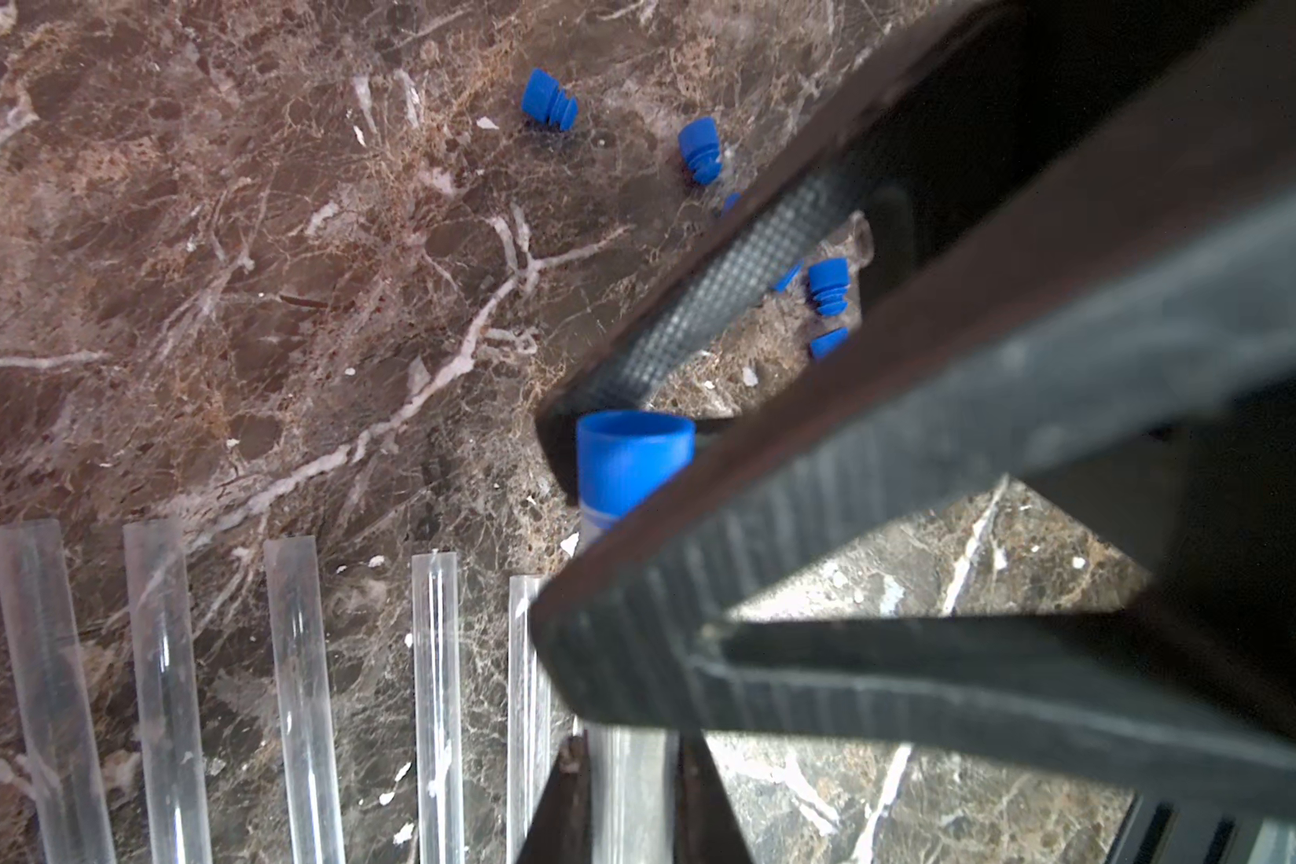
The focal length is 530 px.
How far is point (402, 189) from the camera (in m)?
0.208
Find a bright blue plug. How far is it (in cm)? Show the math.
Position in the image: (548, 103)
Edges: (525, 89), (577, 113)
Size in the image = √((577 − 525)² + (113 − 89)²) = 57 px
Physical size ≈ 2.2 cm
Distance = focal length × physical size / size in the image = 530 × 2.2 / 57 = 20.5 cm
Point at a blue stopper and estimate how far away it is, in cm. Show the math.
Position in the image: (699, 135)
Edges: (693, 121), (709, 183)
Size in the image = √((709 − 693)² + (183 − 121)²) = 64 px
Physical size ≈ 2.6 cm
Distance = focal length × physical size / size in the image = 530 × 2.6 / 64 = 21.5 cm
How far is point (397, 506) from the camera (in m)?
0.195
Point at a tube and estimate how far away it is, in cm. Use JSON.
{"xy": [29, 545], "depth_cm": 17.3}
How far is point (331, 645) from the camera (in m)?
0.187
